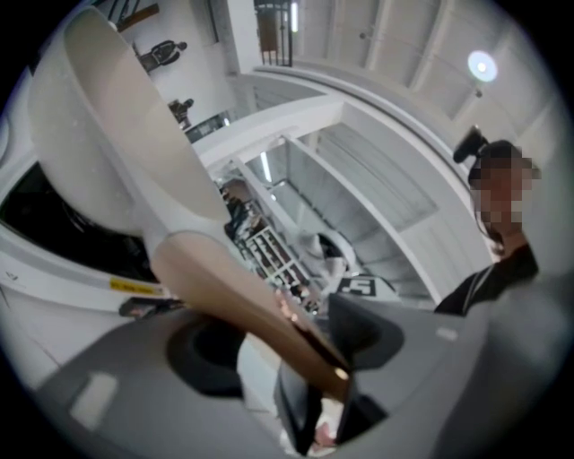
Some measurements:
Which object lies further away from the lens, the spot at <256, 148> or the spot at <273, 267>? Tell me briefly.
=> The more distant is the spot at <273, 267>.
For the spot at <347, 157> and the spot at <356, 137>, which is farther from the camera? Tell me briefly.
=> The more distant is the spot at <347, 157>.
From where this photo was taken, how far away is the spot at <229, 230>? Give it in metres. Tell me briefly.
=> 1.14 m, roughly.
